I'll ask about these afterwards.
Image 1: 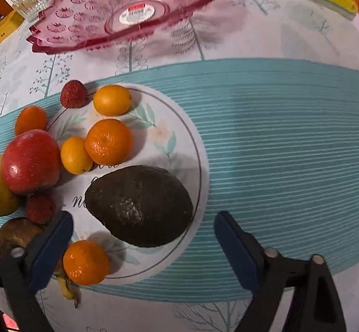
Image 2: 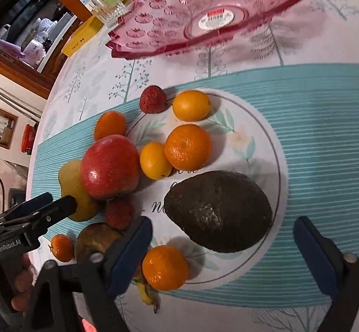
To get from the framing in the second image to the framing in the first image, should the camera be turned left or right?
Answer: Right
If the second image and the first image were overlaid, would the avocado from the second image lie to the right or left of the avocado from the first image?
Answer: Right
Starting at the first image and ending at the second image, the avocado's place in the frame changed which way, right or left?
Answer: Right
